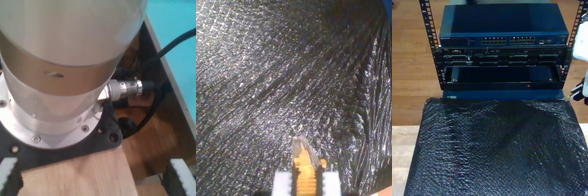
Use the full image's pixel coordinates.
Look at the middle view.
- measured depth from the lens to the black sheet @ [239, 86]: 15 in.
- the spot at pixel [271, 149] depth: 15 in.
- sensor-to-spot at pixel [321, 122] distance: 15 in.
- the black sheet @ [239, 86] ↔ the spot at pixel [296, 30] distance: 4 in.
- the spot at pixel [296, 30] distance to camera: 16 in.
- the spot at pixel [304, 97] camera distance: 15 in.
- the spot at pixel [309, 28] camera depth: 16 in.
